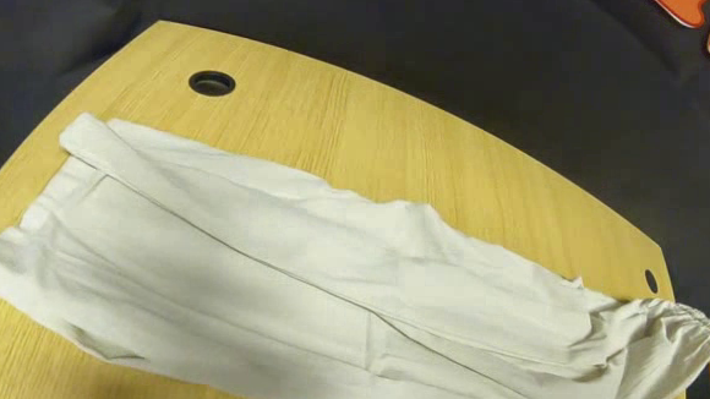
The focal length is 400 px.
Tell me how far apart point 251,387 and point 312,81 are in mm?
437

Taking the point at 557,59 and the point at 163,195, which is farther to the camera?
the point at 557,59

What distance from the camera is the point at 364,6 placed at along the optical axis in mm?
458

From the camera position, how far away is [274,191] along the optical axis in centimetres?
35.5

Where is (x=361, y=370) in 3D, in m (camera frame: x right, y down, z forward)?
(0.009, 0.148, 0.276)

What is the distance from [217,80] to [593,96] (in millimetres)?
528

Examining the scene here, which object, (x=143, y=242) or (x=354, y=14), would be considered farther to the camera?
(x=354, y=14)

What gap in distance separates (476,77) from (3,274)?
0.60 metres

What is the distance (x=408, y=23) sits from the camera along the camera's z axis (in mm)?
475

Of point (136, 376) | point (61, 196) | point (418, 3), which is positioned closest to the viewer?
point (136, 376)

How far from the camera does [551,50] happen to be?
452mm

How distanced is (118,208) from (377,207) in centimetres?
24.1

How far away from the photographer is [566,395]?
13.16 inches

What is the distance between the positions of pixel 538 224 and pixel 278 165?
1.290ft

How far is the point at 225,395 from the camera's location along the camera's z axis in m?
0.22

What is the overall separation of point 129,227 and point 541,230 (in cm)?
52.8

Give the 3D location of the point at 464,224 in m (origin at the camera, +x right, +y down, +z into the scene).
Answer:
(0.132, 0.030, 0.458)

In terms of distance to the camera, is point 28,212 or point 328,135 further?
point 328,135

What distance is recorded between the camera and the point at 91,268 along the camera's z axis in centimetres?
22.7

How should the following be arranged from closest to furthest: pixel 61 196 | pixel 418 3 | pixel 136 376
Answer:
pixel 136 376 < pixel 61 196 < pixel 418 3

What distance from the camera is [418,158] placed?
50.0cm

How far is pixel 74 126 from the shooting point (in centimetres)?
27.3

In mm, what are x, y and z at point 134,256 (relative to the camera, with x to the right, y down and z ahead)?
(-162, 44, 253)
